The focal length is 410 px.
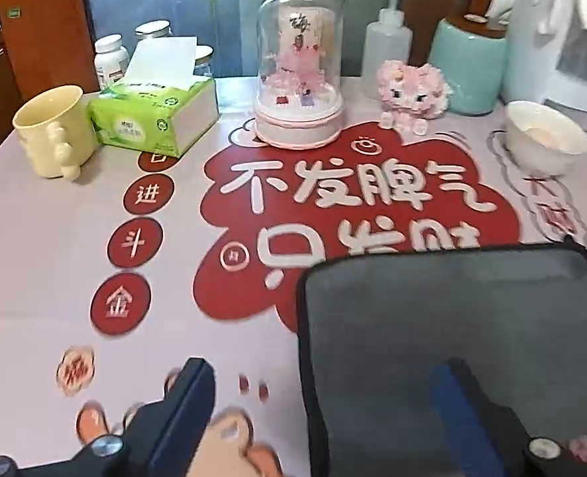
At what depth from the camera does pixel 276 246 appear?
35.9 cm

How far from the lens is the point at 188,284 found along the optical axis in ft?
1.083

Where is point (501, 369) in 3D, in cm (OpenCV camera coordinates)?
(15.0, 9.4, 25.8)

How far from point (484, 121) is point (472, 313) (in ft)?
1.138

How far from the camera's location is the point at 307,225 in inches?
14.82

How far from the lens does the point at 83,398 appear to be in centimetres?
25.8

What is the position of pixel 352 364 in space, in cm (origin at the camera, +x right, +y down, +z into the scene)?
(4.0, 8.6, 26.8)

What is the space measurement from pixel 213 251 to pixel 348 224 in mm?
126

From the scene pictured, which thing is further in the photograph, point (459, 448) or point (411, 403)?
point (411, 403)

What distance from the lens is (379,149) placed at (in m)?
0.462

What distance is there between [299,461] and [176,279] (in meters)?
0.179

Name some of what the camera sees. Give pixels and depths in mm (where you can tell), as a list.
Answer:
- printed tablecloth [12, 277]: 333 mm
- dark grey towel [463, 344]: 277 mm
- teal jar [473, 72]: 478 mm
- tissue box [155, 115]: 409 mm
- yellow mug [52, 138]: 372 mm
- glass dome [301, 72]

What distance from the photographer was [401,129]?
0.492 meters

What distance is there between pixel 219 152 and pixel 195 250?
14.7 centimetres

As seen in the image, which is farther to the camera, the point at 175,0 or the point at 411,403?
the point at 175,0

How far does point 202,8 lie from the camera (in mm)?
544

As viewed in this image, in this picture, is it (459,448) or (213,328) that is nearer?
(459,448)

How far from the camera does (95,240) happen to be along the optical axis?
0.365 m
